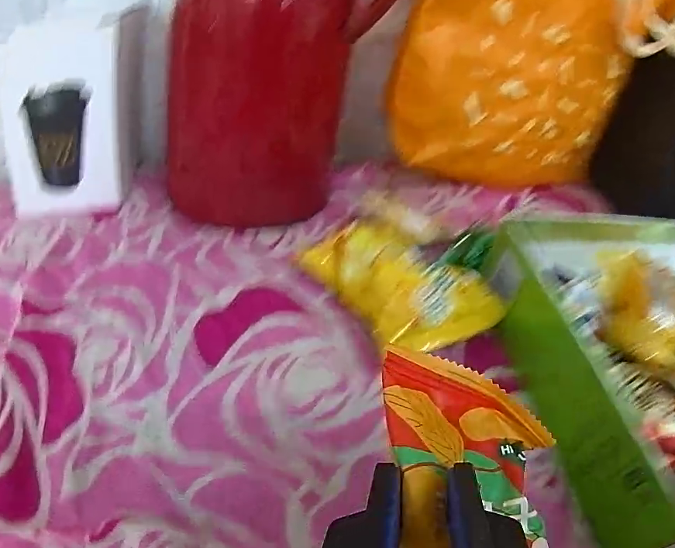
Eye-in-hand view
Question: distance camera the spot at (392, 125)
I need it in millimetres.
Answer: Estimated at 355mm.

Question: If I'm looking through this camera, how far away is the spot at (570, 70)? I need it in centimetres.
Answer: It's 35.6cm away.

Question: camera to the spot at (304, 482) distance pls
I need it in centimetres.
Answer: I'd estimate 20.6cm.

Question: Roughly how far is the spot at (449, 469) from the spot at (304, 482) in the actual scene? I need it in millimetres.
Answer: Approximately 118mm.

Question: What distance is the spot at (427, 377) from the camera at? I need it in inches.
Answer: Somewhere near 5.2in.

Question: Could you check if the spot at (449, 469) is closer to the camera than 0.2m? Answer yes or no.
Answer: Yes

